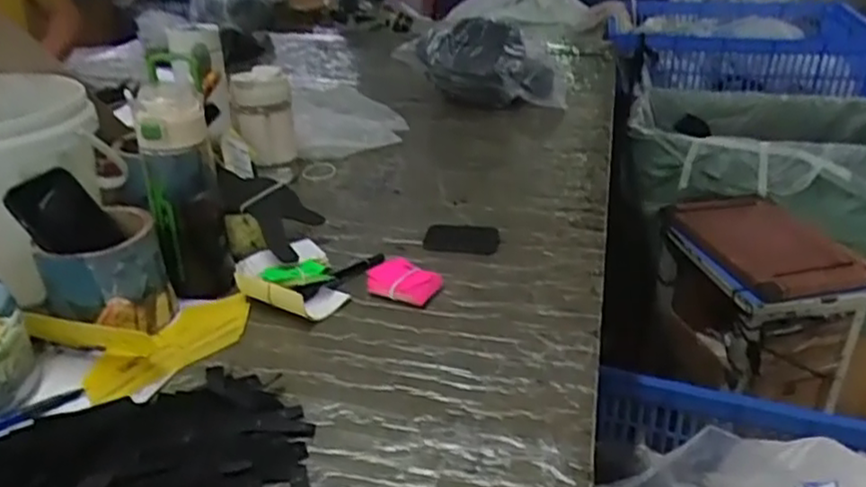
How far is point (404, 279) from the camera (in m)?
0.733
